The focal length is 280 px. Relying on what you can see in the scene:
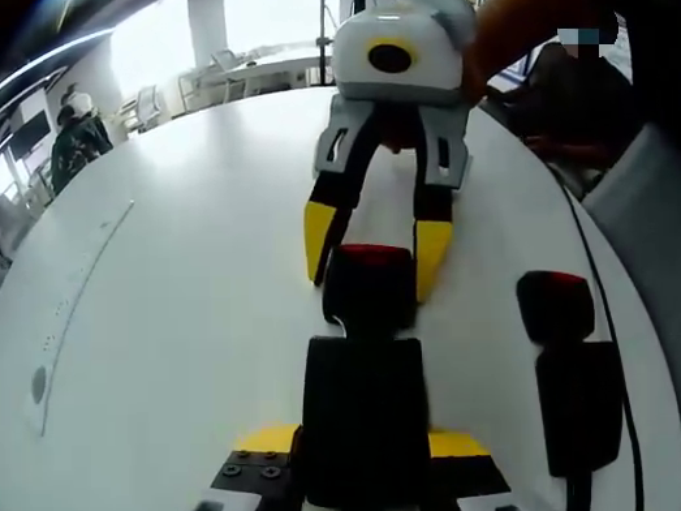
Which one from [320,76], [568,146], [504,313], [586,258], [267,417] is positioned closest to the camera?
[267,417]

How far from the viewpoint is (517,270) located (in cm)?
17.3

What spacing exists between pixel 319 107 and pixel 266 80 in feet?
6.77

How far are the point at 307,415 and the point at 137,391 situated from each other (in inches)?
4.80

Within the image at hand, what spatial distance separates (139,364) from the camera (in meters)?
0.14

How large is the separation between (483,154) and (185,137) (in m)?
0.48

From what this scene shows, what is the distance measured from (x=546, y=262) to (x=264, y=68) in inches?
82.78

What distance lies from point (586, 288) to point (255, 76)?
7.146ft

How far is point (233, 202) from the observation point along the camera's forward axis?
0.24 meters

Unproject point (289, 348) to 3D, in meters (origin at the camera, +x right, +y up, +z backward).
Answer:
(-0.028, -0.050, -0.142)

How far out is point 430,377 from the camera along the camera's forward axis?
5.00 inches

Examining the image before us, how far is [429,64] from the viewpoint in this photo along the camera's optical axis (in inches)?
4.98

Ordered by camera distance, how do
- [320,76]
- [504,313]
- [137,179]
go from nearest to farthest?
[504,313], [137,179], [320,76]

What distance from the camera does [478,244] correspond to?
19.1 centimetres

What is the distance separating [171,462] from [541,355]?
0.22 metres

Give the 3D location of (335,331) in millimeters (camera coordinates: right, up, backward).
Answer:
(-3, -42, -148)

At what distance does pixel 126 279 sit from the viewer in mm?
187

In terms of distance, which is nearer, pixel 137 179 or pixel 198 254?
pixel 198 254

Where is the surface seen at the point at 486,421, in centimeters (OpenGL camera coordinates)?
(7.4, -8.2, -10.7)

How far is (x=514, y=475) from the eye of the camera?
0.08 m

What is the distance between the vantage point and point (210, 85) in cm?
296.1

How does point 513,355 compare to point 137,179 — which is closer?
point 513,355

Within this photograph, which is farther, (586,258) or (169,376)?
(586,258)
